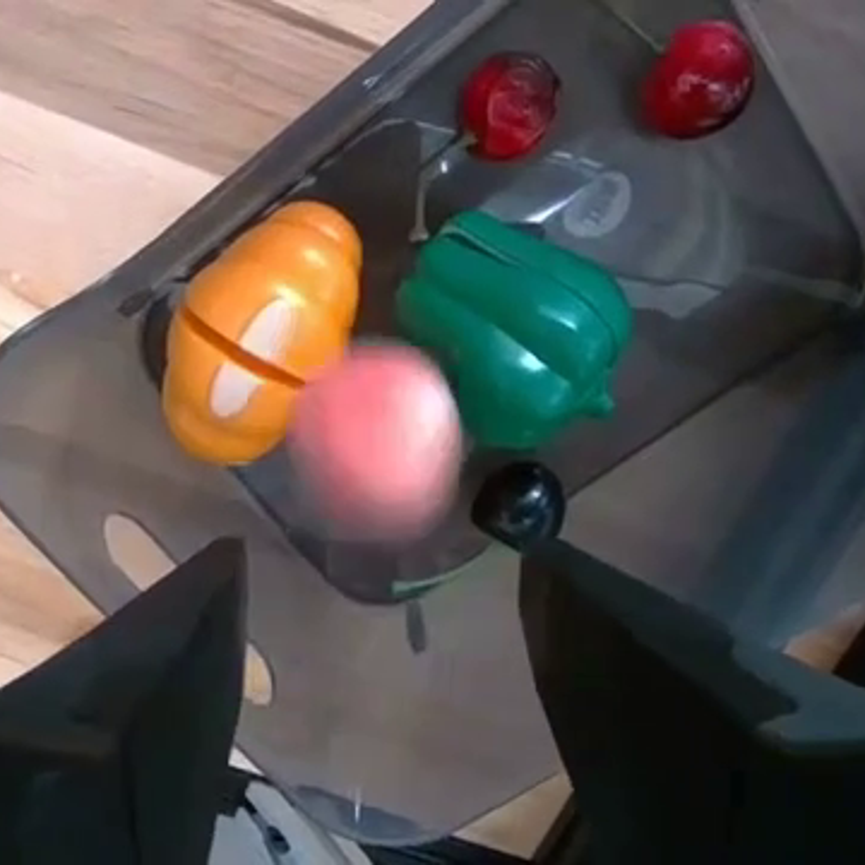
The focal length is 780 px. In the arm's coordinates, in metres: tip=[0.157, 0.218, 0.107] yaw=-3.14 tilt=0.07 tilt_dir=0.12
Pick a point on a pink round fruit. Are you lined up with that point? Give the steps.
Pink round fruit: pixel (378, 419)
Spot straight below the gripper: (390, 405)
Error right in the image ≈ -0.003 m
Error up in the image ≈ -0.003 m
Image right, in the arm's axes = (cos(yaw), sin(yaw)) = (cos(-3.14), sin(-3.14)) = (-1.000, -0.002)
Image up, in the arm's axes = (-sin(yaw), cos(yaw)) = (0.002, -1.000)
Move = error right · image right + error up · image up = -0.003 · (-1.000, -0.002) + (-0.003) · (0.002, -1.000) = (0.003, 0.003) m
Target = tip + move = (0.157, 0.218) + (0.003, 0.003) = (0.160, 0.221) m
Length of the move = √(0.003² + 0.003²) = 0.004 m
Lined up (within 0.02 m)? 0.004 < 0.02, so yes
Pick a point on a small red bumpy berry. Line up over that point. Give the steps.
Small red bumpy berry: pixel (698, 87)
Spot straight below the gripper: (390, 405)
Error right in the image ≈ 0.068 m
Error up in the image ≈ 0.067 m
Image right, in the arm's axes = (cos(yaw), sin(yaw)) = (cos(-3.14), sin(-3.14)) = (-1.000, -0.002)
Image up, in the arm's axes = (-sin(yaw), cos(yaw)) = (0.002, -1.000)
Move = error right · image right + error up · image up = 0.068 · (-1.000, -0.002) + 0.067 · (0.002, -1.000) = (-0.068, -0.067) m
Target = tip + move = (0.157, 0.218) + (-0.068, -0.067) = (0.089, 0.151) m
Length of the move = √((-0.068)² + (-0.067)²) = 0.095 m
Lined up before the move (within 0.02 m)? 0.095 ≥ 0.02, so no
